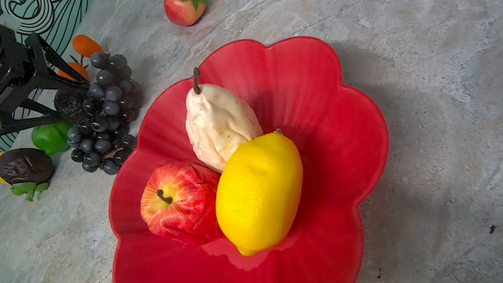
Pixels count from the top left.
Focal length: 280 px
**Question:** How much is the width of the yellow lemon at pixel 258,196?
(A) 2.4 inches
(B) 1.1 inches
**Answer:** A

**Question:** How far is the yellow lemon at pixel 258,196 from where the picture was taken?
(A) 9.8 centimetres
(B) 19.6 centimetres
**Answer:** B

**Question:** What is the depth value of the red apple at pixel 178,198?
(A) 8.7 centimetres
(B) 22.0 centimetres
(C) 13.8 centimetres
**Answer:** B

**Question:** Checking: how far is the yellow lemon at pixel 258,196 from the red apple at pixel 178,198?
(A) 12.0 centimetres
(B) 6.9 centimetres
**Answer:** B

